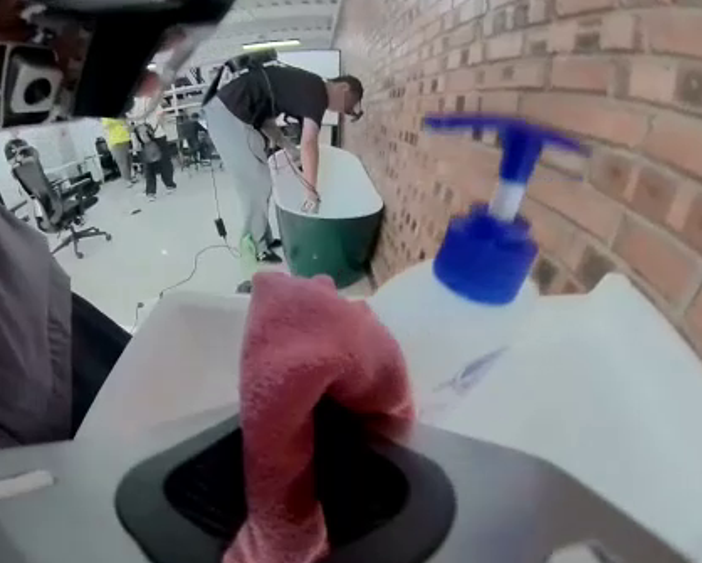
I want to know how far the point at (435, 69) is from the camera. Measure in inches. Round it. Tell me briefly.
It's 26 inches away.
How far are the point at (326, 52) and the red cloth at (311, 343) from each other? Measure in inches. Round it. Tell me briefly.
Just about 136 inches.
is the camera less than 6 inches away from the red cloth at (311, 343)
yes
